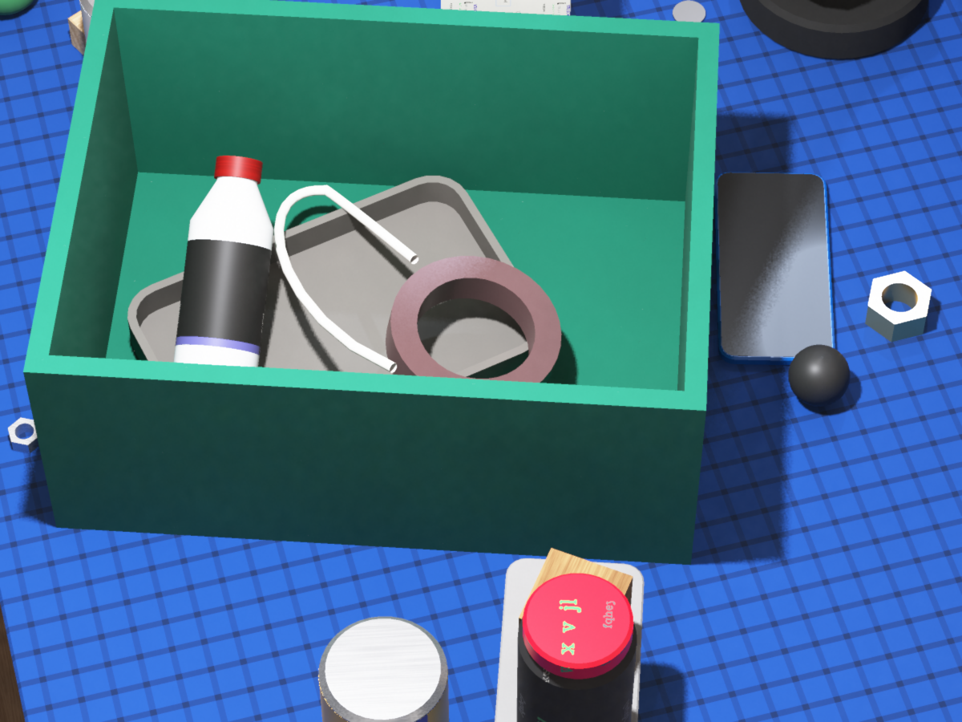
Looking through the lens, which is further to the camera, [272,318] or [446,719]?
[272,318]

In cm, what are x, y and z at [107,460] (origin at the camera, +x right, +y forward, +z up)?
(-22.8, 188.1, -6.0)

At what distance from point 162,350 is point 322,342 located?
0.10 m

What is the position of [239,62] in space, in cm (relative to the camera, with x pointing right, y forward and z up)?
(-15.7, 201.0, 19.4)

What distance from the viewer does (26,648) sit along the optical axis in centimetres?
189.8

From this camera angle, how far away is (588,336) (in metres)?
2.03

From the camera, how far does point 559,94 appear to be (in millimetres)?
2014

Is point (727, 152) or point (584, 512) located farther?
point (727, 152)

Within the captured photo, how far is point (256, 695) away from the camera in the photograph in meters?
1.88

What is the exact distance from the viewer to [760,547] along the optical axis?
6.359ft

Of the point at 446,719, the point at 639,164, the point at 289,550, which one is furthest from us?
the point at 639,164

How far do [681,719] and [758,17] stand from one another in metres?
0.56

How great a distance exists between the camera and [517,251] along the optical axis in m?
2.07

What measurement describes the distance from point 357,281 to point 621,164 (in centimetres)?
19.5

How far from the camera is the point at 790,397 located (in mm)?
2005

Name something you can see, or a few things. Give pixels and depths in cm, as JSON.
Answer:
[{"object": "ball", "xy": [818, 375], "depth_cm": 197.1}, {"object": "coin", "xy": [689, 11], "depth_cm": 219.6}]

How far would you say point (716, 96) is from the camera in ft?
6.33

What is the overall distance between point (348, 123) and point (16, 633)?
0.41 metres
